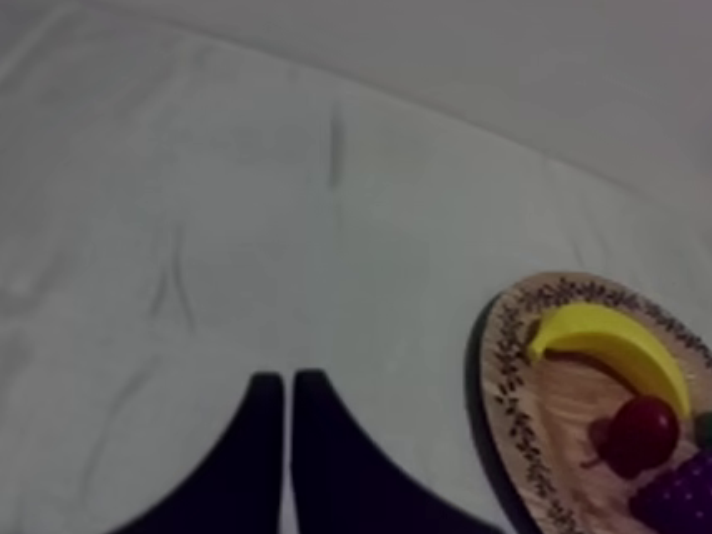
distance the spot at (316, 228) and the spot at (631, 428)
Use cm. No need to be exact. approx. 26 cm
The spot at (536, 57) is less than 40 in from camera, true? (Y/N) Y
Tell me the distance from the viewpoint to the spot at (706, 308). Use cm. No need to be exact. approx. 61 cm
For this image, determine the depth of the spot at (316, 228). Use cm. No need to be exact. approx. 47 cm
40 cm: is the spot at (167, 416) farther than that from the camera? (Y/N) N
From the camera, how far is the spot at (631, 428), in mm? approx. 371 mm
